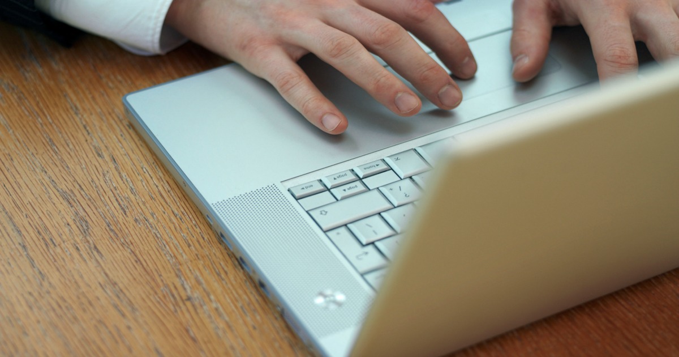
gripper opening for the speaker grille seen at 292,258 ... 3.1 cm.
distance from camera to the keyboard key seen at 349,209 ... 46.2 cm.
